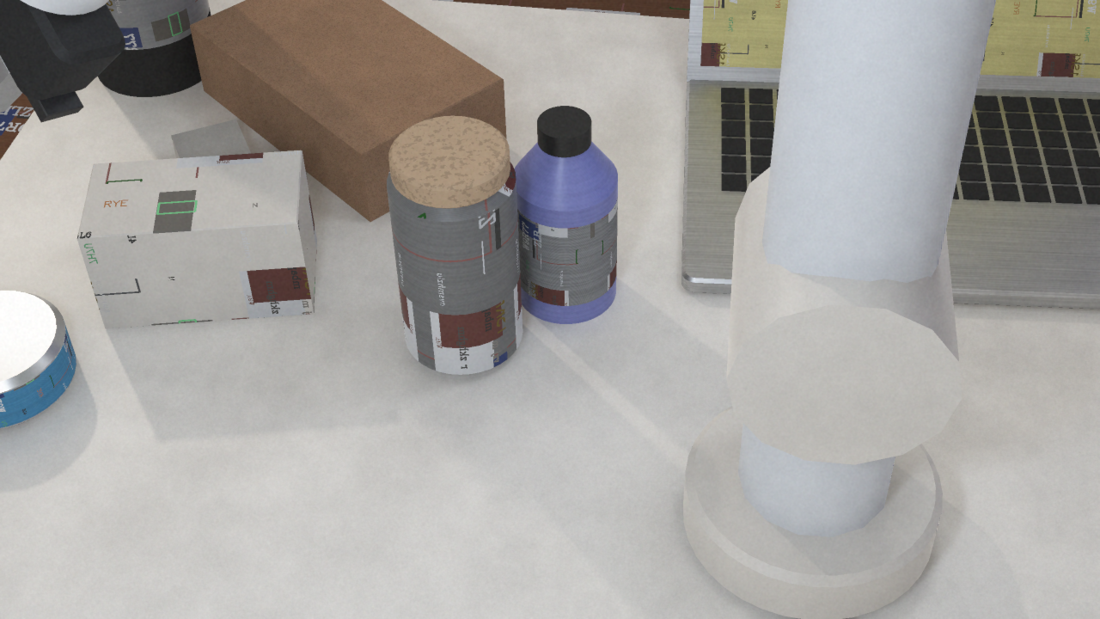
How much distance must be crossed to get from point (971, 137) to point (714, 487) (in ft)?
1.209

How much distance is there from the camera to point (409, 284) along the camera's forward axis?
822 millimetres

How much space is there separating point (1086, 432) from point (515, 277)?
1.064 ft

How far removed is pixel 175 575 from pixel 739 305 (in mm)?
325

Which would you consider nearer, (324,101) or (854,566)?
(854,566)

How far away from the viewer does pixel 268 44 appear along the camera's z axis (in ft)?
3.314

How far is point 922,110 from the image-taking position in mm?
557

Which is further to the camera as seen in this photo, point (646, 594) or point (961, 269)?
point (961, 269)

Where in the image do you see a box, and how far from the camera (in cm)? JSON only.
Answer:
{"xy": [199, 239], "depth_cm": 85.3}

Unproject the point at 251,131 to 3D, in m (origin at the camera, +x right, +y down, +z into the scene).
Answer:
(-0.205, -0.122, 1.033)

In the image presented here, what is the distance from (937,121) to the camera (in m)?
0.562

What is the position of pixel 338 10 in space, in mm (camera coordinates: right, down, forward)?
(-146, -206, 1038)

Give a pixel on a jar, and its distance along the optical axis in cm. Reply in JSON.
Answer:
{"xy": [456, 243], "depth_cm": 78.6}

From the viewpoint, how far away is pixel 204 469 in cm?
81.5

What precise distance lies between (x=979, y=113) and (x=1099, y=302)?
18.2 centimetres

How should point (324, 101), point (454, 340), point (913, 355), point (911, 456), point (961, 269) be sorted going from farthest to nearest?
point (324, 101) → point (961, 269) → point (454, 340) → point (911, 456) → point (913, 355)

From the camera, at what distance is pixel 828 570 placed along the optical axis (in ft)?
2.353

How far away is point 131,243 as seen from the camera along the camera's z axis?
2.793 ft

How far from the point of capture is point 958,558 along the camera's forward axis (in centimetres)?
76.4
